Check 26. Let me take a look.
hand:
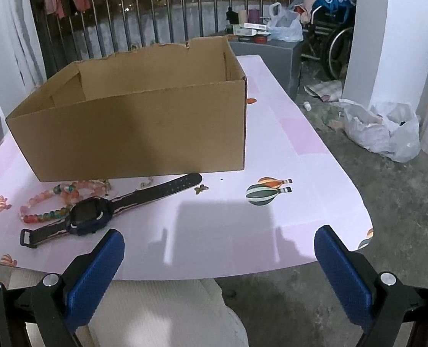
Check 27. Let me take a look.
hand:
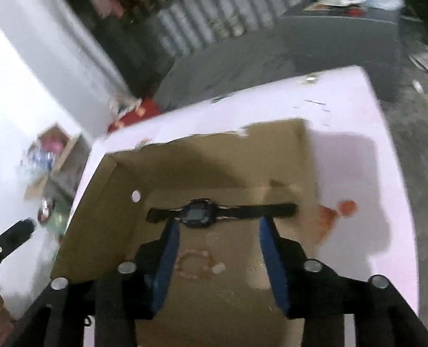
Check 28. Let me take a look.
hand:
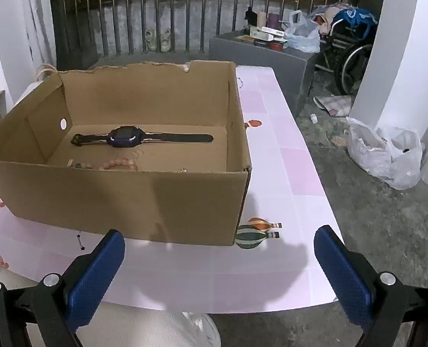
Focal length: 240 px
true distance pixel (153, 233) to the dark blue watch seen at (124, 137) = 17.9cm
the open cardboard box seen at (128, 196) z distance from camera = 18.0cm
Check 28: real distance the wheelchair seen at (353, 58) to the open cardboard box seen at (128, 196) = 170.6cm
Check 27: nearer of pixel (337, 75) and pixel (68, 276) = Pixel (68, 276)
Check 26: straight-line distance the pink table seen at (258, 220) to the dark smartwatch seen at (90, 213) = 17.2cm
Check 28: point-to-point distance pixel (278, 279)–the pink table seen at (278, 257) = 2.5cm
